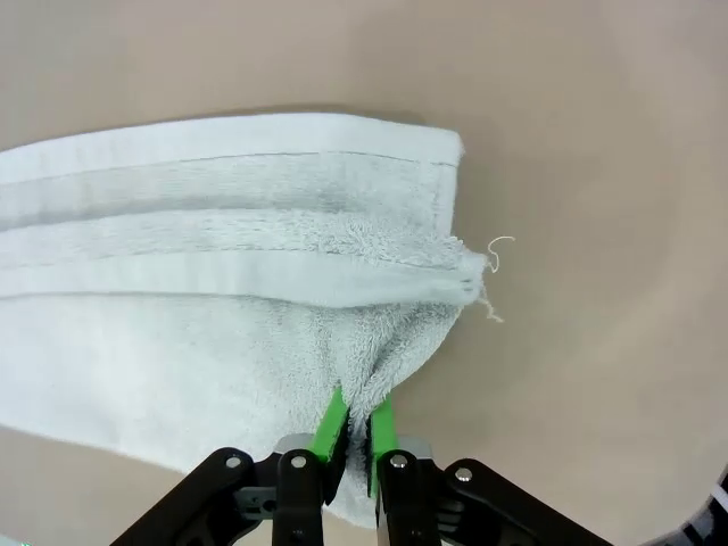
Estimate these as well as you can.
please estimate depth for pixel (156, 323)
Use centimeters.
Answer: 16.0 centimeters
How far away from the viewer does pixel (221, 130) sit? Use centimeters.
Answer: 14.2 centimeters
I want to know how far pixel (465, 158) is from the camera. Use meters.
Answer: 0.168 meters
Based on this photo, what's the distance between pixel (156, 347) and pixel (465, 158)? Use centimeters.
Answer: 15.8 centimeters
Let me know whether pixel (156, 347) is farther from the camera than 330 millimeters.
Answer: no
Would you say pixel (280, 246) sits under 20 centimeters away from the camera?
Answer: yes
